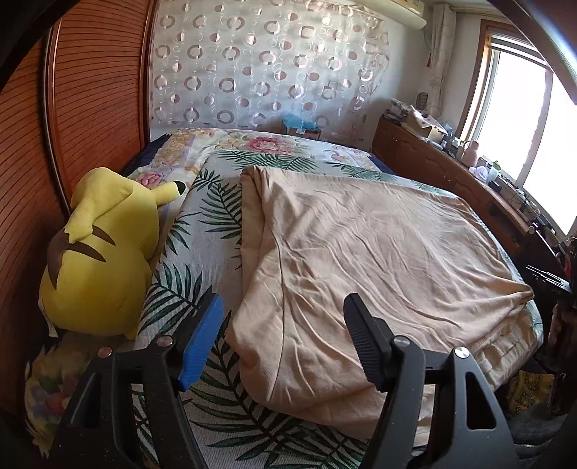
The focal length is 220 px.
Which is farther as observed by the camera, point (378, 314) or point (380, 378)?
point (378, 314)

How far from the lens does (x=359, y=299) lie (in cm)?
10.3

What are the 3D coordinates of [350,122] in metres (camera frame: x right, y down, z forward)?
(0.662, -1.171, 1.897)

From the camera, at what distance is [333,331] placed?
0.476ft

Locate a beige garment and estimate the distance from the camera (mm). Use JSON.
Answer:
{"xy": [379, 260], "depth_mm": 232}

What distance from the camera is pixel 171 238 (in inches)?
8.04

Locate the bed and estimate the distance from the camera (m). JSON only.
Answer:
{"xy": [202, 231], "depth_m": 0.222}

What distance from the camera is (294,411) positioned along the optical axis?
0.104 m

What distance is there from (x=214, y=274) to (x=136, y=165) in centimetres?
83.1

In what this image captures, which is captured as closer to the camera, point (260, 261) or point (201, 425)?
point (201, 425)

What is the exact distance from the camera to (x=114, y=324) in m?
0.266

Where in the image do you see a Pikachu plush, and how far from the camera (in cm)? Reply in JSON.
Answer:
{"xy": [105, 253], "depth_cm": 28.6}

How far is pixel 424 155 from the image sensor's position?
142.0 cm

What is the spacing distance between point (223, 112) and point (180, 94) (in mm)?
447

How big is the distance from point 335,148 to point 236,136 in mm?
647

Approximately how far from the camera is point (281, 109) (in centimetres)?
177.1

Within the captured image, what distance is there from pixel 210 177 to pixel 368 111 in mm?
2175

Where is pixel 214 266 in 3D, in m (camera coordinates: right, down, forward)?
(-0.061, 0.022, 0.192)

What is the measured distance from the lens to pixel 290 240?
0.721ft

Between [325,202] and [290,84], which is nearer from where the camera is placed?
[325,202]
